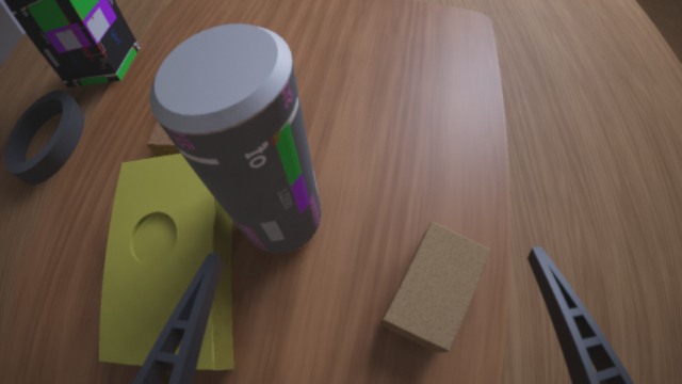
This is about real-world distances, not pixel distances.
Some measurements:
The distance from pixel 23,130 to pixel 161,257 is 26 centimeters.
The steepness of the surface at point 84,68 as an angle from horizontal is 90 degrees.
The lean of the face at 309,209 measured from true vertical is 0 degrees.
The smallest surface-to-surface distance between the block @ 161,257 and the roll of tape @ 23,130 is 10 centimeters.
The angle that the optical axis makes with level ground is 64 degrees.
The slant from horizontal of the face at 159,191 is 0 degrees.
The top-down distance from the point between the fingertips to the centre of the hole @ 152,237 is 13 centimeters.
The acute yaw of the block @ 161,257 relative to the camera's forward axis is 2 degrees.
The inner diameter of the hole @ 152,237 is 3 centimeters.
